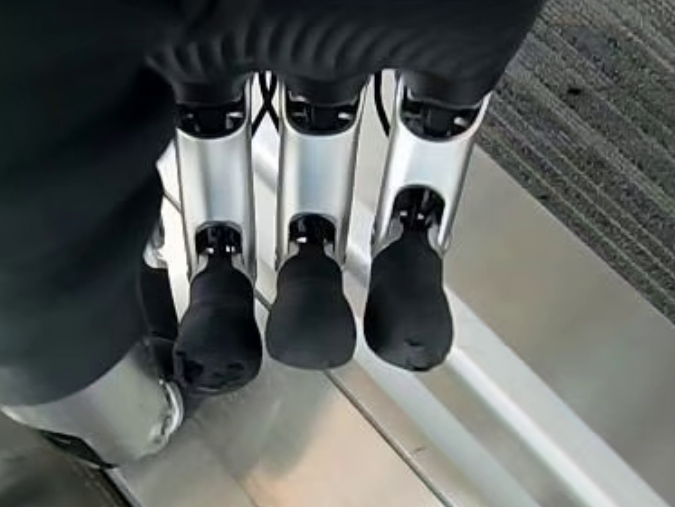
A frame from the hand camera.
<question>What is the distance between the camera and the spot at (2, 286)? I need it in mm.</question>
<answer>About 58 mm from the camera.</answer>
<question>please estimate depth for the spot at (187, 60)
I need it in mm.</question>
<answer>About 75 mm from the camera.</answer>
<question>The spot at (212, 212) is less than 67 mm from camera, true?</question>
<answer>no</answer>
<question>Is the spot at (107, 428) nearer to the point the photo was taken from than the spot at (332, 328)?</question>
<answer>yes</answer>
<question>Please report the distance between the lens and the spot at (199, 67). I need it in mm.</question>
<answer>Approximately 81 mm.</answer>
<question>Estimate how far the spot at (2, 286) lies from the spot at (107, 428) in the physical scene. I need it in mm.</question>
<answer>approx 43 mm</answer>
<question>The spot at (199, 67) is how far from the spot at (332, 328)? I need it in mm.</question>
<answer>Around 74 mm, point to point.</answer>
